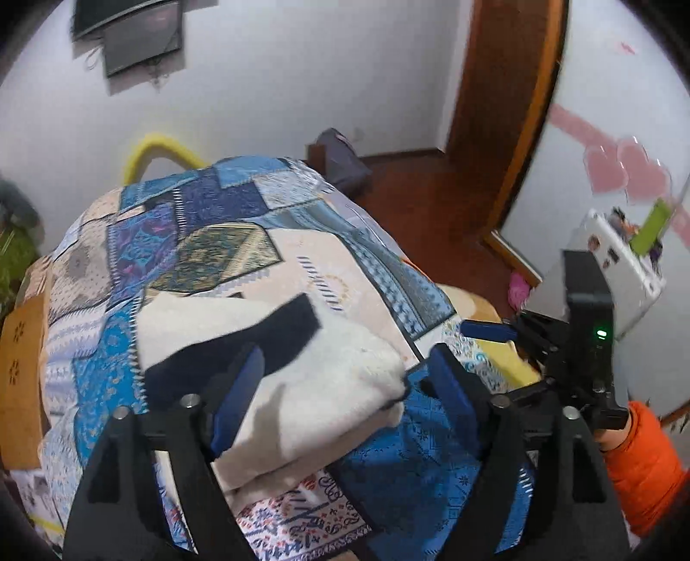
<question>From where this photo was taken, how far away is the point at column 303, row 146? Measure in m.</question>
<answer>1.524 m</answer>
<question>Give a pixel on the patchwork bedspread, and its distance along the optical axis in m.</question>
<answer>column 216, row 242, 0.404 m</answer>
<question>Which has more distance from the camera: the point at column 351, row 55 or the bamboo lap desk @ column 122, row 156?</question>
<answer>not in the image</answer>
